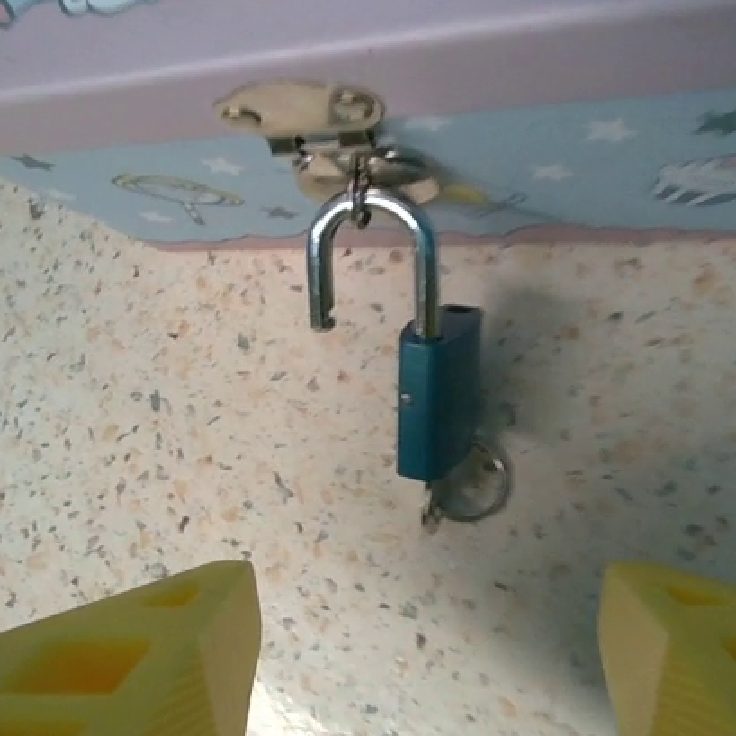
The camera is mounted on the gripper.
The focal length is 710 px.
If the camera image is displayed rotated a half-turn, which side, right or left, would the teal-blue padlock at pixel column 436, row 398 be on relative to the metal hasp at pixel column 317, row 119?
Left.
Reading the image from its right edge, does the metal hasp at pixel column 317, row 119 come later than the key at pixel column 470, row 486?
Yes.
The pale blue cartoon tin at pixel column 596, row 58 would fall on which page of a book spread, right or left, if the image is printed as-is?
Right.
